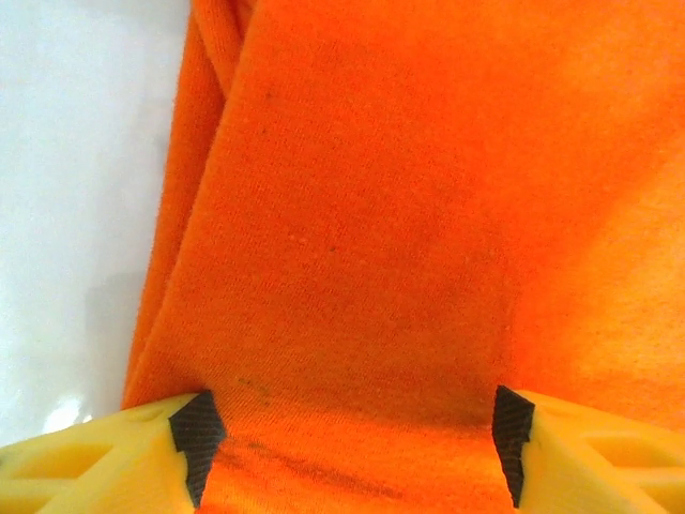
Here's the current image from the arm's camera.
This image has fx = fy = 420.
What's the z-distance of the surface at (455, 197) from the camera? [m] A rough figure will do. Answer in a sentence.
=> Relative to the camera, the surface at (455, 197) sits at a depth of 0.09m.
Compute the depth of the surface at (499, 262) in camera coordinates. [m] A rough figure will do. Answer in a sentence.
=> From where the picture was taken, the surface at (499, 262) is about 0.09m away.
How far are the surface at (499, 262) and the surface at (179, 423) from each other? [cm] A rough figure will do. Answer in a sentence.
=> The vector from the surface at (499, 262) to the surface at (179, 423) has a length of 7cm.
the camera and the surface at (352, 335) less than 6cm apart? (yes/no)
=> No.
